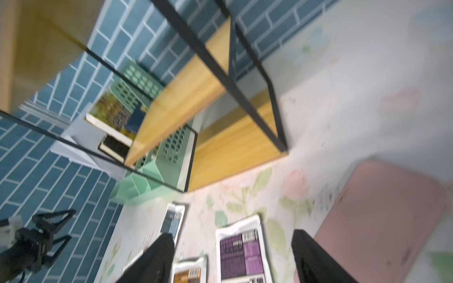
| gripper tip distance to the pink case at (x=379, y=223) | 16 cm |
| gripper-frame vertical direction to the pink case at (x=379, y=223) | down |
